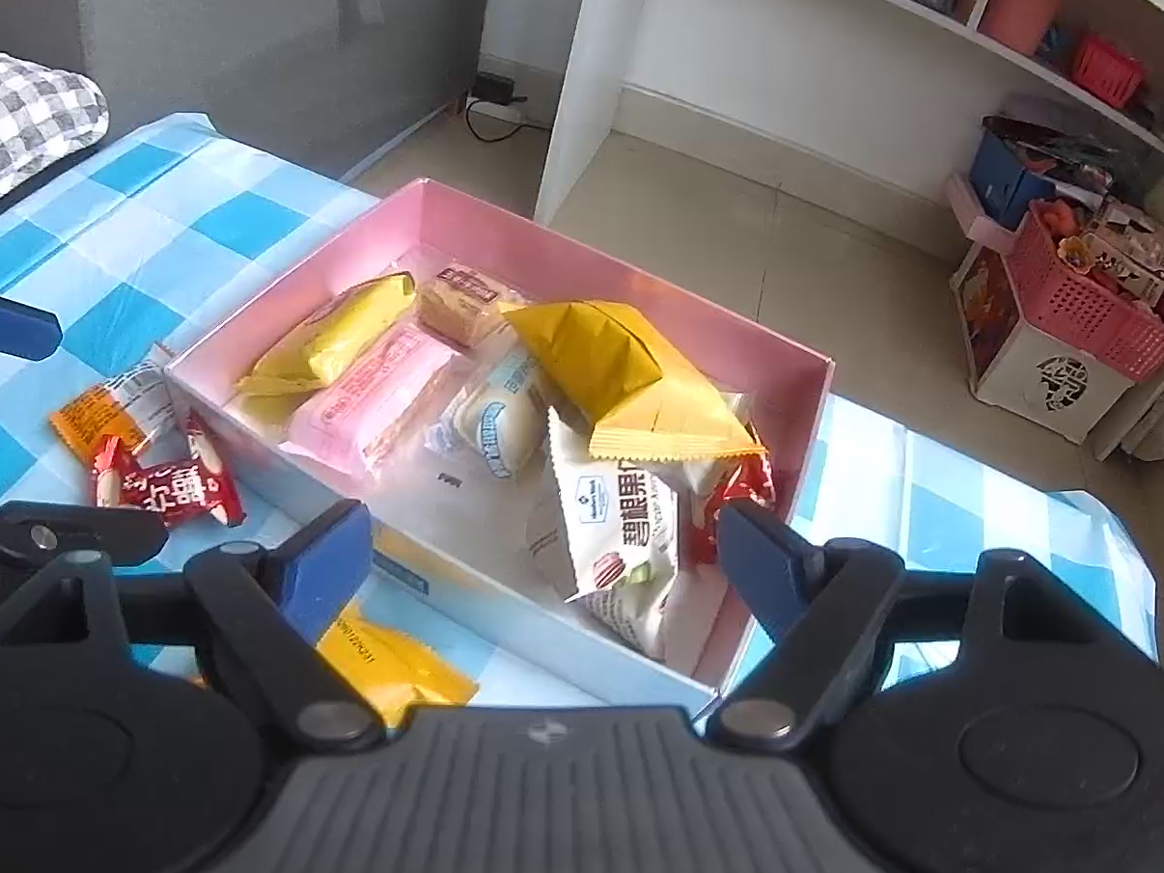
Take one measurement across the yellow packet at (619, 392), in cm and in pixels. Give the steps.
Actual size ≈ 4.6 cm
Edge pixels: (586, 418), (676, 349)
Size in pixels = √((676 - 586)² + (418 - 349)²) = 113 px
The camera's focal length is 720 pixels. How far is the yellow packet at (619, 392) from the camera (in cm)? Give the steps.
Distance from the camera = focal length × actual size / size in pixels = 720 × 4.6 / 113 = 29.3 cm
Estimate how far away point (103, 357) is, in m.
0.319
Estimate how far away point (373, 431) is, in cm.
29.4
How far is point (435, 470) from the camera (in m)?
0.305
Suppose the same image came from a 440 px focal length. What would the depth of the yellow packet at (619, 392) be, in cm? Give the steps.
Distance from the camera = focal length × actual size / size in pixels = 440 × 4.6 / 113 = 17.9 cm
